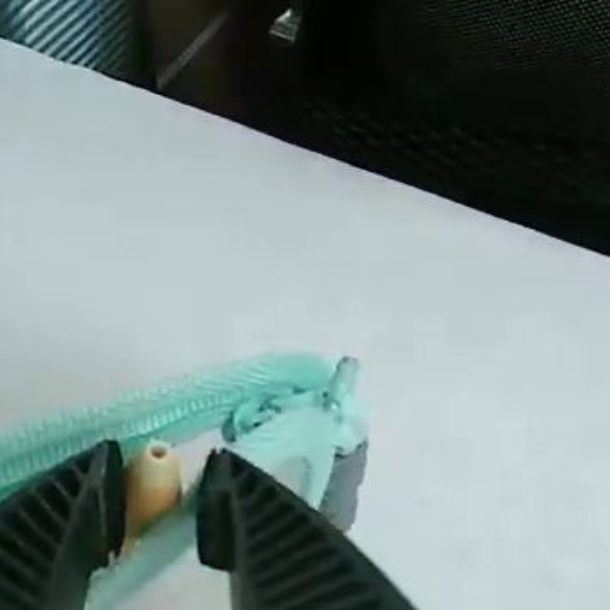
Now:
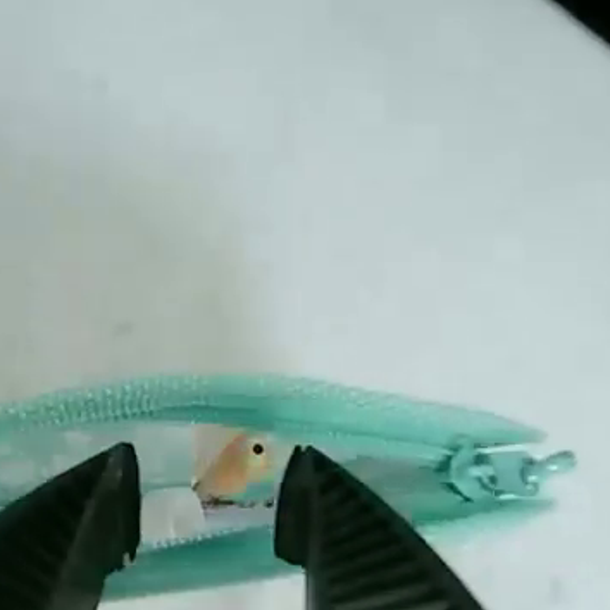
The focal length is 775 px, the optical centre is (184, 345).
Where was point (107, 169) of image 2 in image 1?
[54, 409]
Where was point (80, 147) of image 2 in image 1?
[25, 394]
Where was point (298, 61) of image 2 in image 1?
[217, 280]
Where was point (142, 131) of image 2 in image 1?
[82, 368]
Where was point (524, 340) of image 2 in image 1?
[508, 488]
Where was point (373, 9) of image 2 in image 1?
[273, 226]
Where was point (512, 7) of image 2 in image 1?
[397, 200]
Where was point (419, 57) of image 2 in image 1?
[325, 256]
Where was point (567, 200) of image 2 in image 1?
[503, 348]
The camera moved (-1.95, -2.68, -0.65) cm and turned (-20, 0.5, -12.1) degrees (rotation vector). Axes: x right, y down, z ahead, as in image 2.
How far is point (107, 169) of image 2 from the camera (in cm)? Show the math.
Same point in image 1: (54, 409)
Lens distortion: small
Corrected for the turn = (54, 409) rotated by (20, -0.5, 12.1) degrees = (60, 104)
Disparity in y = 104 - 169 = -65 px
Pixels from centre = 104 - 345 = -241 px
Depth = (focal length * move down - pixels from centre * move ahead) / disparity = (775 * (-2.68) - (-241) * (-0.65)) / (-65) = (-2077 - 156.65) / (-65) = -2233.65 / (-65) = 34.4 cm
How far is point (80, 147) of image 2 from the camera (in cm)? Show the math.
Same point in image 1: (25, 394)
Lens distortion: small
Corrected for the turn = (25, 394) rotated by (20, -0.5, 12.1) degrees = (33, 81)
Disparity in y = 81 - 147 = -66 px
Pixels from centre = 81 - 345 = -264 px
Depth = (focal length * move down - pixels from centre * move ahead) / disparity = (775 * (-2.68) - (-264) * (-0.65)) / (-66) = (-2077 - 171.6) / (-66) = -2248.6 / (-66) = 34.1 cm
